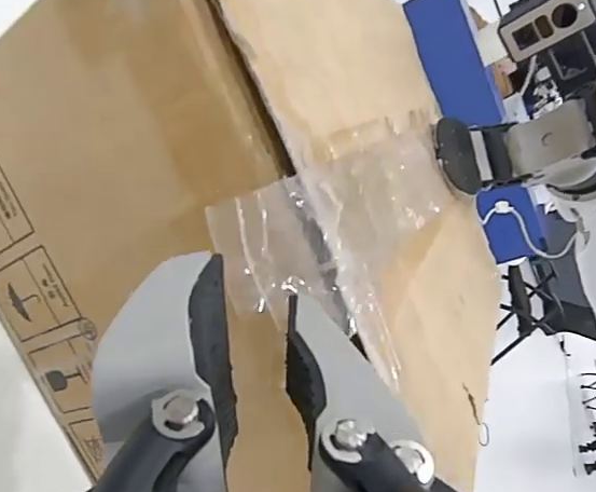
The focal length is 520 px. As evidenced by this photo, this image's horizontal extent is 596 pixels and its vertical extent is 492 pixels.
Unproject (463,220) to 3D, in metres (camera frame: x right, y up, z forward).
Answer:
(0.119, 0.018, 0.383)

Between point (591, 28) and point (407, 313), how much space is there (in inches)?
12.34

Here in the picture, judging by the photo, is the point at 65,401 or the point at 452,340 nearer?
the point at 65,401

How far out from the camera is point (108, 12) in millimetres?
159

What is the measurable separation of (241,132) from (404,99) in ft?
0.666

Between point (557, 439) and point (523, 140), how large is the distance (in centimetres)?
520.0

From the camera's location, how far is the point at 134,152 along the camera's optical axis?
6.70 inches

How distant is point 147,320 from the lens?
0.103 meters

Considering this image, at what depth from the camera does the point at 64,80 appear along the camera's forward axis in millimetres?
172

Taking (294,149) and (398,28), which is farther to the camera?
(398,28)

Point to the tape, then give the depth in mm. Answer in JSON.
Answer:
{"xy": [299, 233], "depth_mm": 152}

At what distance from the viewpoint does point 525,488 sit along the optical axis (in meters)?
3.651

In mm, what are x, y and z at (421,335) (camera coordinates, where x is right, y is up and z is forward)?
(54, -39, 225)

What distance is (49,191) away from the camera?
18.9cm

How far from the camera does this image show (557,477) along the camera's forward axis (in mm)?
4326

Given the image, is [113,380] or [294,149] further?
[294,149]

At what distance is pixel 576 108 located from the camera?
0.374 meters

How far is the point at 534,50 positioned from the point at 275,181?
35.2cm
